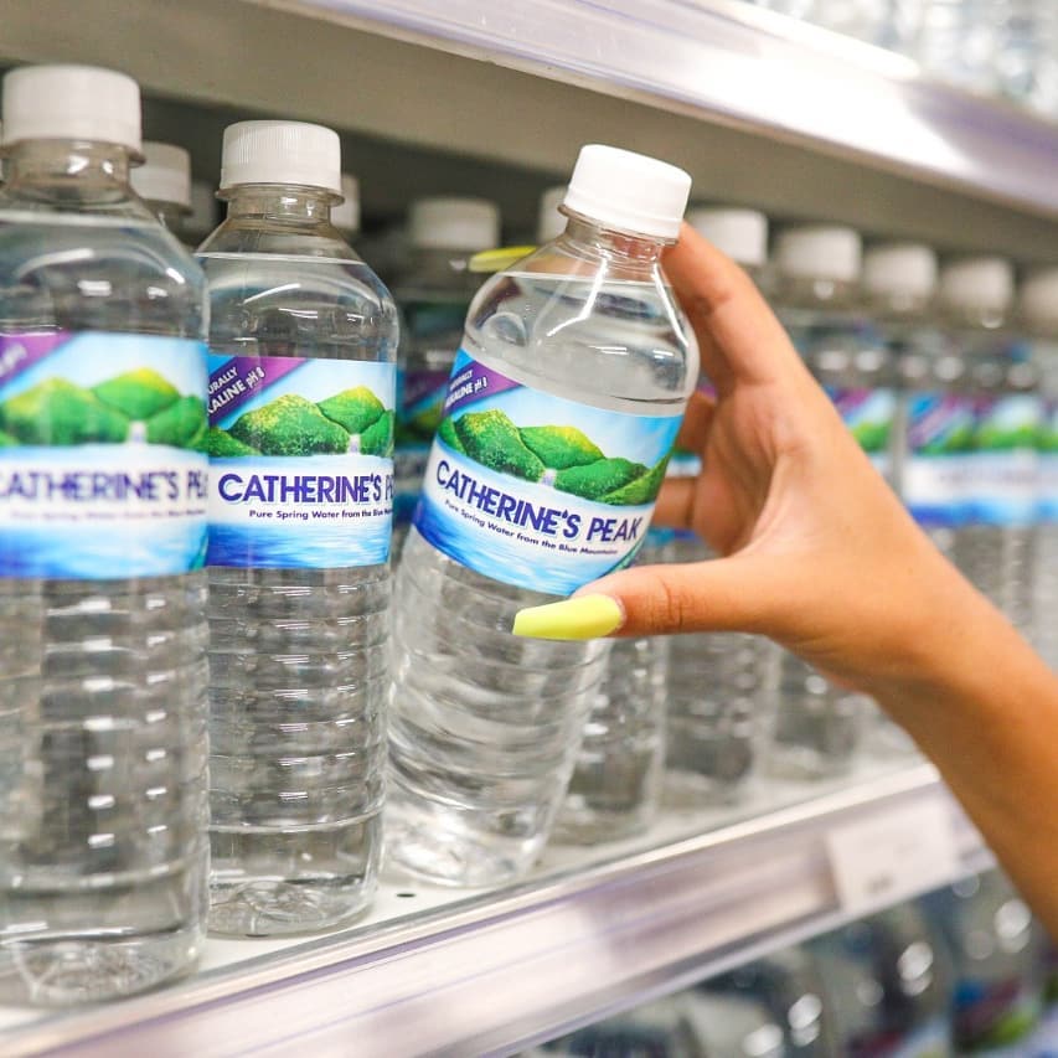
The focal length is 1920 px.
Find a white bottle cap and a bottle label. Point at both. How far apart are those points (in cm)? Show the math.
White bottle cap: pixel (628, 191), depth ~ 49.2 cm
Bottle label: pixel (540, 481), depth ~ 48.6 cm
Difference across the image ~ 7.8 cm
Depth difference = 49.2 - 48.6 = 0.6 cm
Total distance = sqrt(difference across the image**2 + depth difference**2) = sqrt(7.8**2 + 0.6**2) = 7.8 cm
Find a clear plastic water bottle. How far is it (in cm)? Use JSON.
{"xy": [298, 537], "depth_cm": 47.2}
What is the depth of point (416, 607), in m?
0.565
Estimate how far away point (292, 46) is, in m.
0.499
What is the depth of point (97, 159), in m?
0.447
